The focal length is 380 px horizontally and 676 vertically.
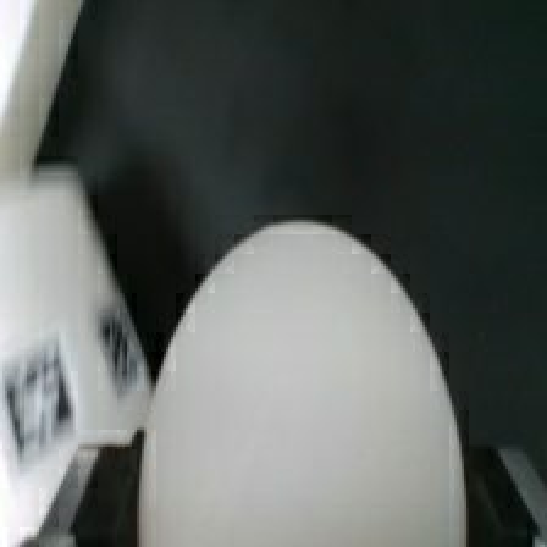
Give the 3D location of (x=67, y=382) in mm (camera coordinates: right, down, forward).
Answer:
(-82, 25, 150)

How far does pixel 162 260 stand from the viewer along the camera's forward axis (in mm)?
202

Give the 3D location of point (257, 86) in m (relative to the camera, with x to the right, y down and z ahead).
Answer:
(-0.009, -0.049, 0.185)

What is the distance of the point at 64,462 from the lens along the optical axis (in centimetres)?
14.5

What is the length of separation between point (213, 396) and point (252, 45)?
0.431 feet

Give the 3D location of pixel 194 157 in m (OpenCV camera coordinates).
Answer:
(-0.042, -0.031, 0.193)

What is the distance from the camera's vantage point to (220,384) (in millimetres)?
73

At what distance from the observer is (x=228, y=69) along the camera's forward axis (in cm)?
18.5

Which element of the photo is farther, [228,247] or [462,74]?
[228,247]

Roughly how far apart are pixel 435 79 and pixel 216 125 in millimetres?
103

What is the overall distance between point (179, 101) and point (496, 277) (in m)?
0.160

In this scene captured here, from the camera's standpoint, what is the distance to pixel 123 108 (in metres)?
0.194

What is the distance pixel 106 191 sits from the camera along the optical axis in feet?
0.658

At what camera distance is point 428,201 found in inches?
7.19

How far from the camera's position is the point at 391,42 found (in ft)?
0.575

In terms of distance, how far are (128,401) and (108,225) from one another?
2.47 inches

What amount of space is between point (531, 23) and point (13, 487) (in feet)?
0.766

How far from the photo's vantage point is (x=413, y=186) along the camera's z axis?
18.3 cm

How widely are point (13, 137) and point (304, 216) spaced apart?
0.137 metres

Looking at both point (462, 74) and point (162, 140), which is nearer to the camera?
point (462, 74)
